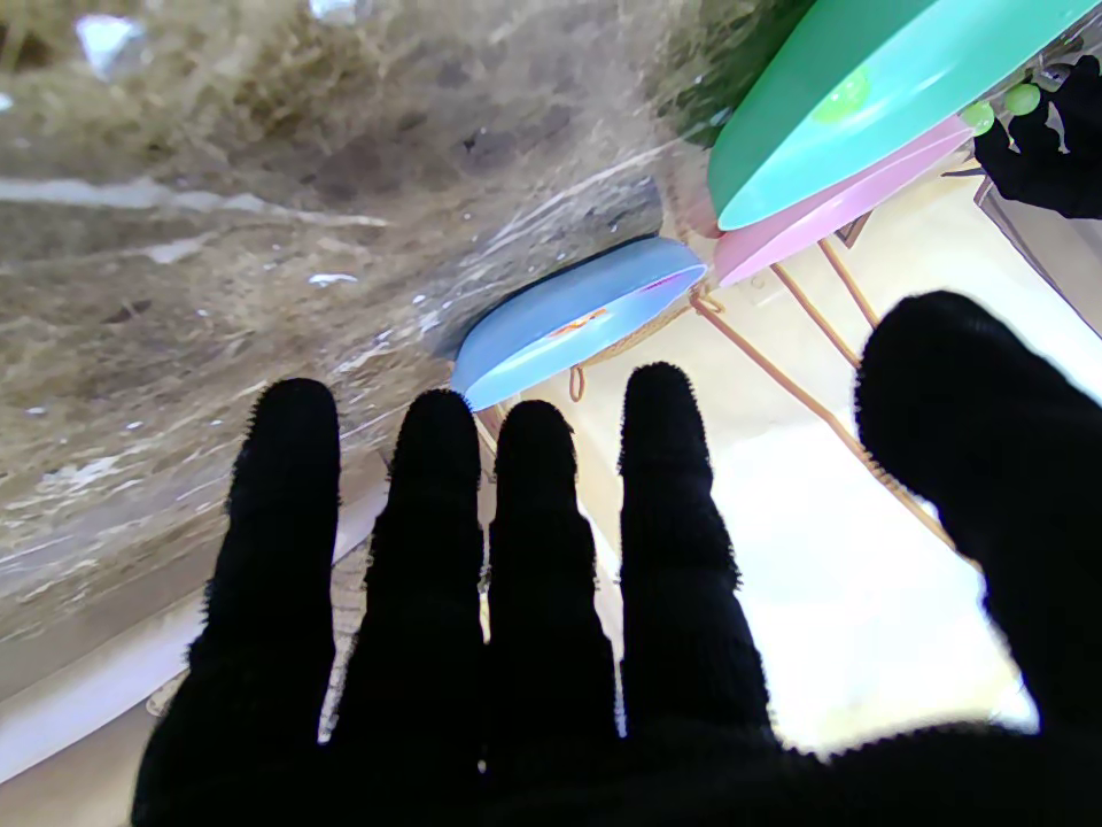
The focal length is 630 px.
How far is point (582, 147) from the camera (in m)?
0.165
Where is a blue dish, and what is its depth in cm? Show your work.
Pixel: (572, 316)
Edges: (450, 377), (695, 254)
Size in the image = sqrt((695 - 450)^2 + (377 - 254)^2) = 274 px
Actual size: about 12.0 cm
Depth = focal length * actual size / size in the image = 630 * 12.0 / 274 = 27.6 cm
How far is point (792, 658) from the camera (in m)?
0.595
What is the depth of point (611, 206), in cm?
21.9
